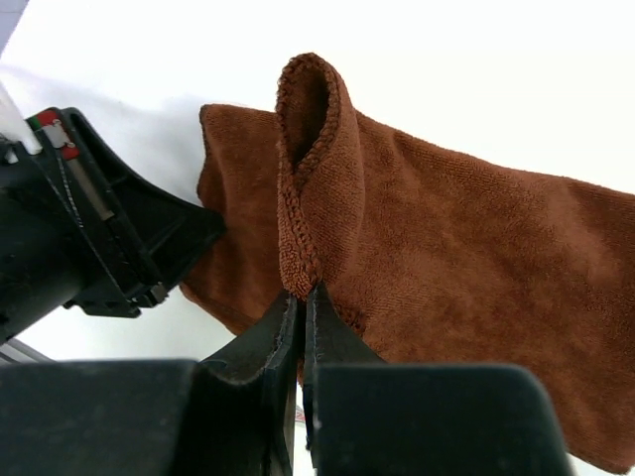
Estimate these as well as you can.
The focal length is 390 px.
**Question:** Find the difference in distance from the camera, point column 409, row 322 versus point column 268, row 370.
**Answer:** about 16.2 cm

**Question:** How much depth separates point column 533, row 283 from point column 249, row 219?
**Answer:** about 3.5 cm

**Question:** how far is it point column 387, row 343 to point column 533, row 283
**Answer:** about 9.2 cm

